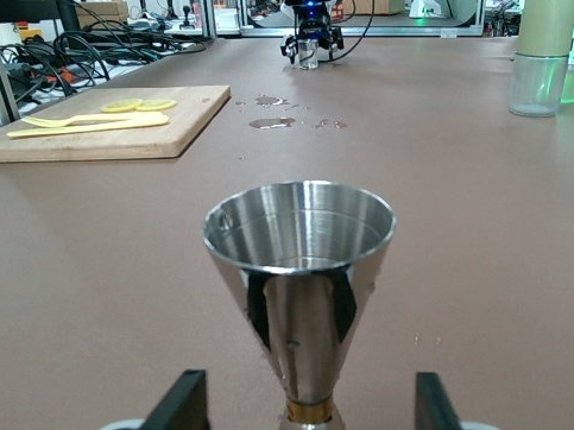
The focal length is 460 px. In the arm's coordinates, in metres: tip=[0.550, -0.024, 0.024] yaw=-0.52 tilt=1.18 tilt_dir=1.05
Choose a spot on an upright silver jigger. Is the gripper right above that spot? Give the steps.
Upright silver jigger: at (298, 279)
Where the gripper would land: (311, 387)
Gap right in the picture ≈ 0.003 m
Gap up in the picture ≈ -0.037 m (measured parallel to the ground, though from here the point appears above the landing spot)
Picture right, in the arm's axes = (cos(yaw), sin(yaw)) = (cos(-0.52), sin(-0.52)) = (0.868, -0.497)
Picture up, in the arm's axes = (-sin(yaw), cos(yaw)) = (0.497, 0.868)
Move = gap right · picture right + gap up · picture up = 0.003 · (0.868, -0.497) + (-0.037) · (0.497, 0.868) = (-0.016, -0.034) m
New position = tip + move = (0.550, -0.024) + (-0.016, -0.034) = (0.534, -0.058) m
Distance to move = √((-0.016)² + (-0.034)²) = 0.038 m
Lined up (within 0.02 m)? 0.038 ≥ 0.02, so no
